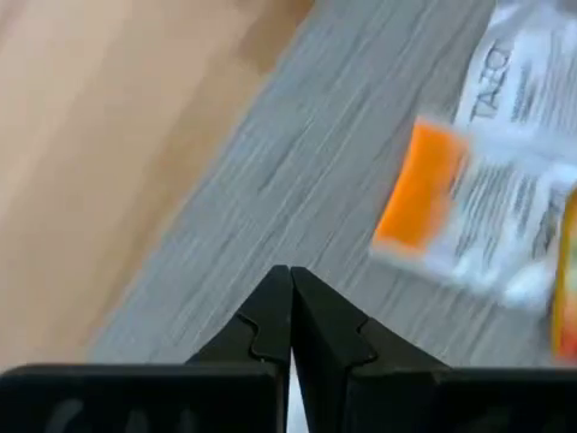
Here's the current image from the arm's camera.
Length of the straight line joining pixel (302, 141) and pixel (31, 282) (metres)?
0.138 metres.

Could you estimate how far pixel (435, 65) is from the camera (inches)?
7.2 inches.

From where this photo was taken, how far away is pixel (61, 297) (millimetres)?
167 millimetres.

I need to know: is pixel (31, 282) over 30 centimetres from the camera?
No.

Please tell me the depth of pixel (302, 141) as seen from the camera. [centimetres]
17.7 centimetres.

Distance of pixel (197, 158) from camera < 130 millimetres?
No.

